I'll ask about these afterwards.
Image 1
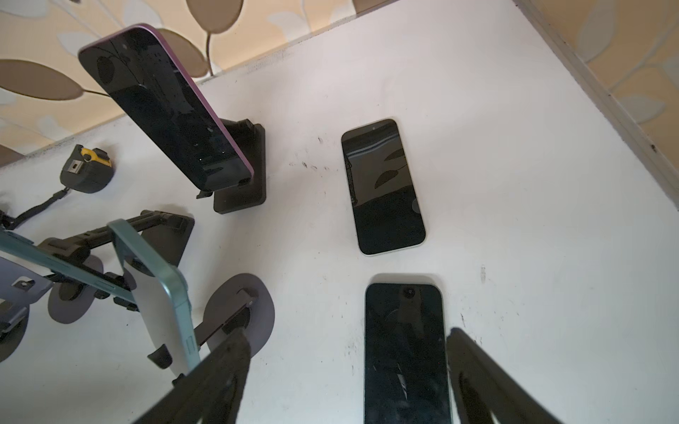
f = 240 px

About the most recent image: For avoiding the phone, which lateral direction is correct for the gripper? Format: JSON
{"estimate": "right"}
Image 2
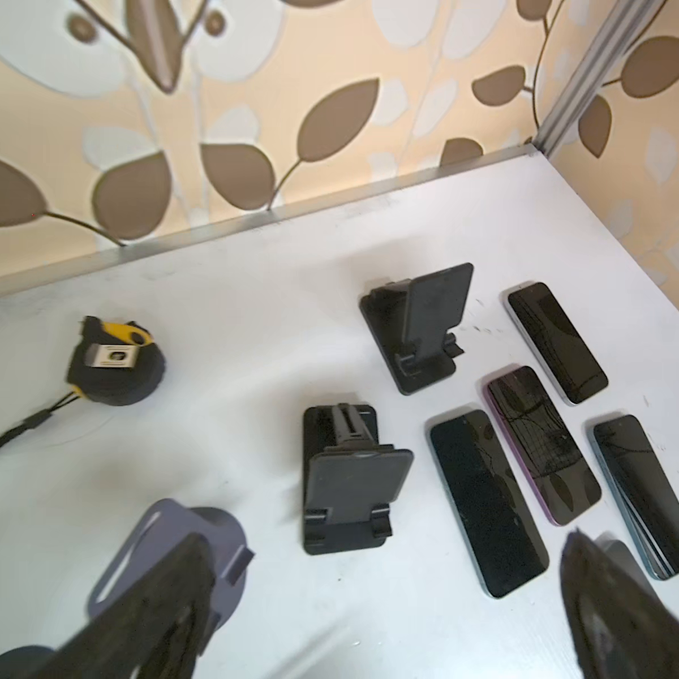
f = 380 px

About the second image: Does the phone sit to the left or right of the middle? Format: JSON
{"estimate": "right"}
